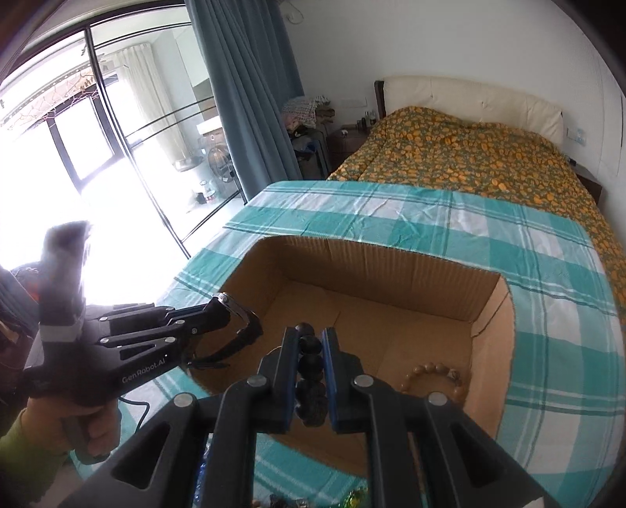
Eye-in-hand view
depth to the surface at column 413, row 137 ... 140 cm
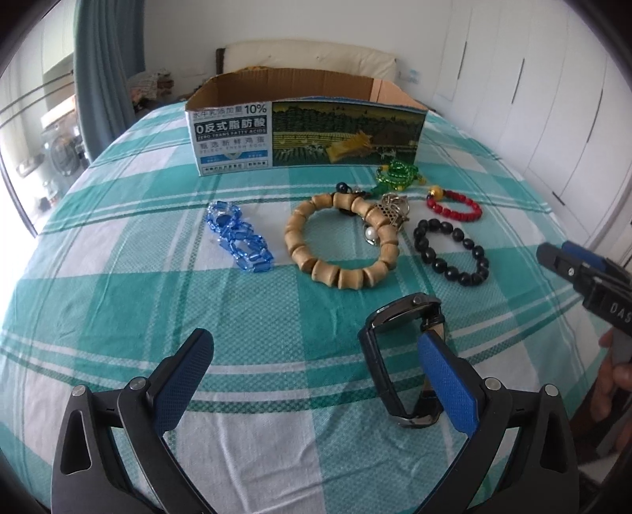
depth to the surface at column 352, row 140 ... 25 cm
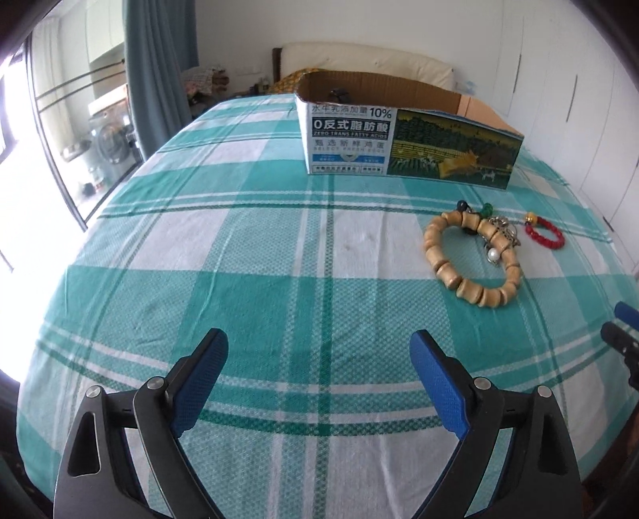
depth to the surface at column 470, row 299 ... 14 cm
